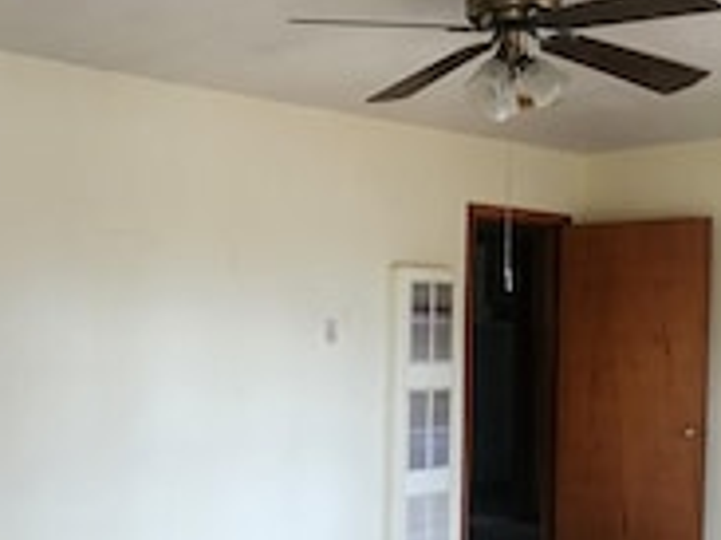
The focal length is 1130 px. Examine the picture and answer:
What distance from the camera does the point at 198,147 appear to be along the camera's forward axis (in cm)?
440

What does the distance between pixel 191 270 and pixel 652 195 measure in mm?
2731

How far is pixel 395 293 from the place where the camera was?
5182 millimetres

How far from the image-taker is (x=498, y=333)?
28.3 ft

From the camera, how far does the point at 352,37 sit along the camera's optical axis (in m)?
3.70

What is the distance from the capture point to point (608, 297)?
5.99 m

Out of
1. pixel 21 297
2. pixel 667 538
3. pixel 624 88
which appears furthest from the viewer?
pixel 667 538

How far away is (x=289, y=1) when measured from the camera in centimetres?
328

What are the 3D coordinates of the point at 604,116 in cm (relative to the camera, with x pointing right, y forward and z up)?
(103, 514, 65)

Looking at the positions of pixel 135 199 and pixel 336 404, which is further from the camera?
pixel 336 404

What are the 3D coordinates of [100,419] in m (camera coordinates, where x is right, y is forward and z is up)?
(-0.96, 4.03, -0.55)

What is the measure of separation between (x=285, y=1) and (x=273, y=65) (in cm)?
77

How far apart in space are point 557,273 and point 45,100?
10.6 feet

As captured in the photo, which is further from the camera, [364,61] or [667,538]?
[667,538]

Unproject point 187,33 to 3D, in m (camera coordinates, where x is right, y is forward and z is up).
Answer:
(-0.57, 3.60, 0.75)

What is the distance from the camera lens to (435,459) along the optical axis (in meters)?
5.35

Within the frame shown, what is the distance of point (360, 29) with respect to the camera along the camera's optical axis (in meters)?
3.58

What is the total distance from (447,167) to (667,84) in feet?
8.34

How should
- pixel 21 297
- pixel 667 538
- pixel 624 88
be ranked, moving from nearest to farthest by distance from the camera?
pixel 21 297, pixel 624 88, pixel 667 538

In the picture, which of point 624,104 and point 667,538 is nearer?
point 624,104

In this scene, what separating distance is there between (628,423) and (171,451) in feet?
8.56

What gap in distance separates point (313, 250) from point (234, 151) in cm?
59

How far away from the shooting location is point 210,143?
14.6 feet
